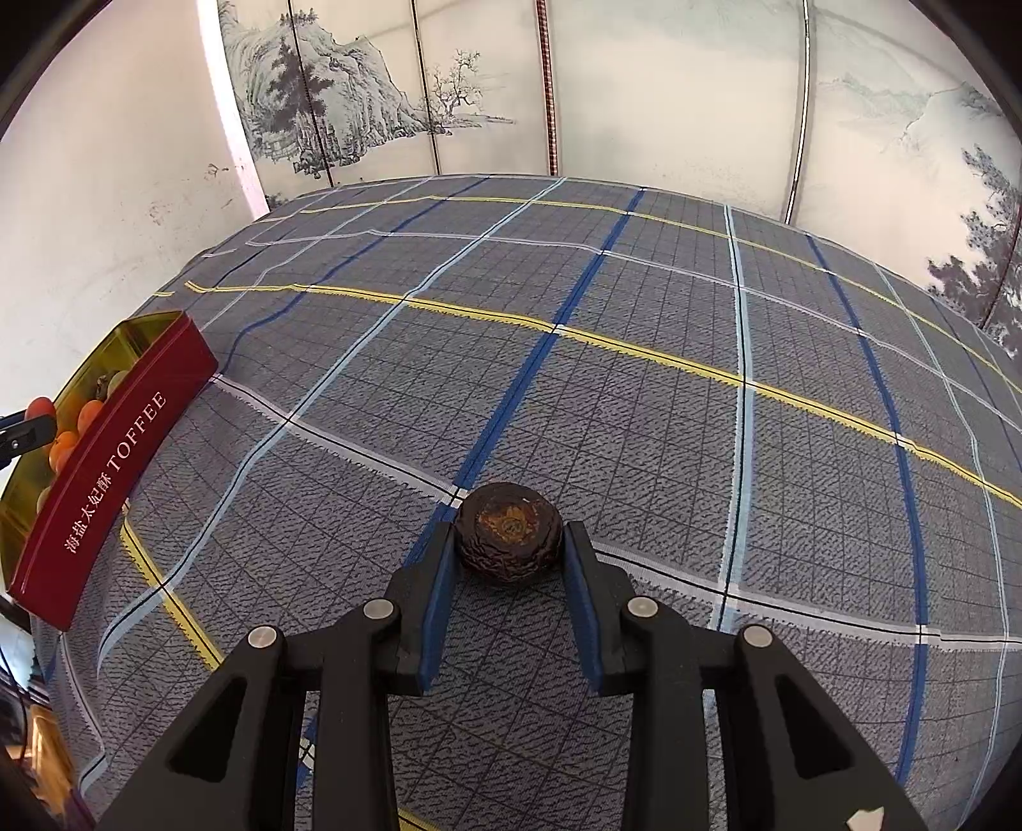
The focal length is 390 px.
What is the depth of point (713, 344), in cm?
19.1
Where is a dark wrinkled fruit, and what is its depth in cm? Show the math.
Location: (505, 526)
Opposite edges: (508, 482), (508, 584)
Size in pixels = 584 - 482 = 102 px
True size: about 3.1 cm
Distance from the camera = focal length * true size / size in pixels = 390 * 3.1 / 102 = 11.9 cm
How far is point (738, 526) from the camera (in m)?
0.124
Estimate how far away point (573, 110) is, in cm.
57.6
